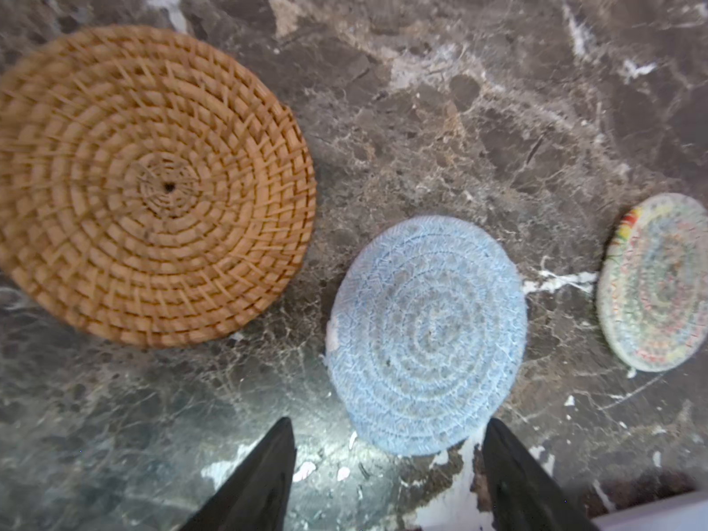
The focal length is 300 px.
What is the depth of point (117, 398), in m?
0.112
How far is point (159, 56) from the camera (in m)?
0.104
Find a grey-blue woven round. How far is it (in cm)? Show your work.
Position in the image: (429, 316)
Edge pixels: (387, 451), (464, 221)
Size in pixels = sqrt((464 - 387)^2 + (451 - 221)^2) = 243 px
Actual size: about 10.9 cm
Depth = focal length * actual size / size in pixels = 300 * 10.9 / 243 = 13.5 cm
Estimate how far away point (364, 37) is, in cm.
13.0
